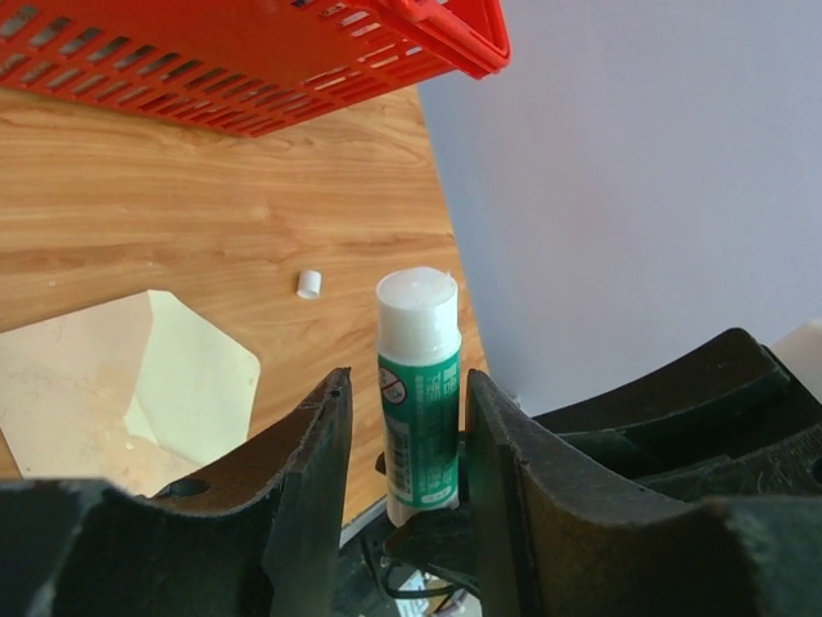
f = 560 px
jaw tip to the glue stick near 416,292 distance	40 mm
